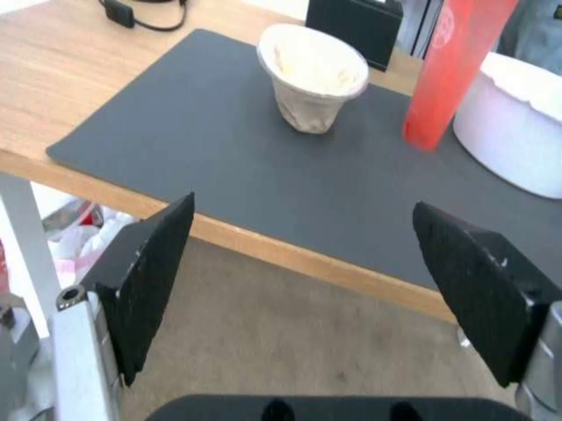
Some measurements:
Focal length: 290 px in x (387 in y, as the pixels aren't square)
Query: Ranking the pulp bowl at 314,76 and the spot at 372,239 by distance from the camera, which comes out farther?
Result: The pulp bowl at 314,76 lies farther out.
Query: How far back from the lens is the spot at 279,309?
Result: Estimated at 118.2 cm.
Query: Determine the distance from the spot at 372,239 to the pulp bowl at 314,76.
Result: approx 24.8 cm
